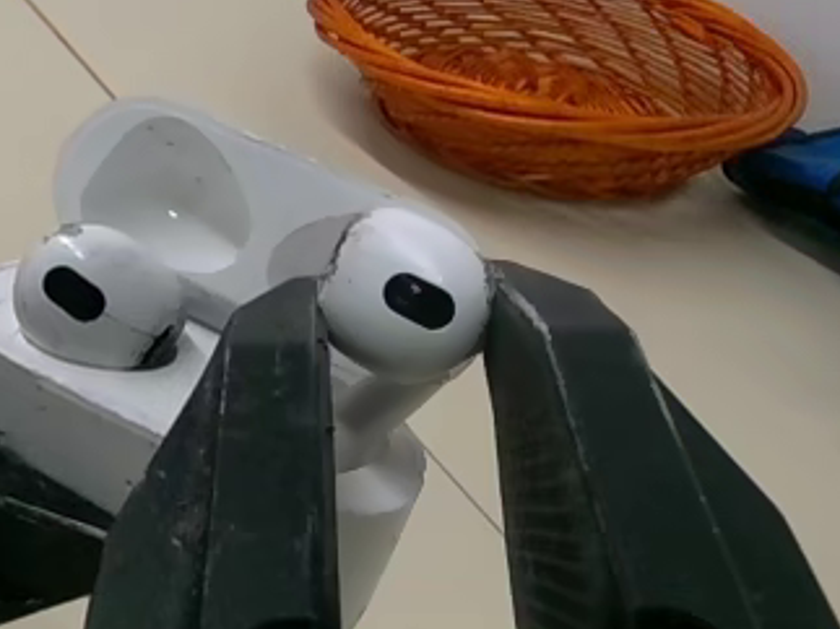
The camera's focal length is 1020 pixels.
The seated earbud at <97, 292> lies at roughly 12 cm from the camera.
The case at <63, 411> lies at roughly 11 cm from the camera.
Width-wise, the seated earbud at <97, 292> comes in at 2 cm.
